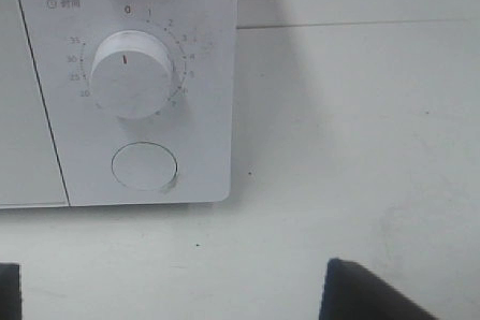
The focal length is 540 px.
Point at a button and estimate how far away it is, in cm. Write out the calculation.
Pixel: (145, 166)
Endpoints: (112, 166), (176, 166)
Span in pixels = 176 - 112 = 64 px
Physical span ~ 3.5 cm
Distance = focal length * physical span / span in pixels = 540 * 3.5 / 64 = 29.5 cm
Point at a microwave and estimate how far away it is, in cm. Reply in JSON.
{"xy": [16, 64], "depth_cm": 25.1}
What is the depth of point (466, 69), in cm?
43.9
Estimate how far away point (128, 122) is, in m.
0.270
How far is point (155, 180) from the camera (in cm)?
29.6
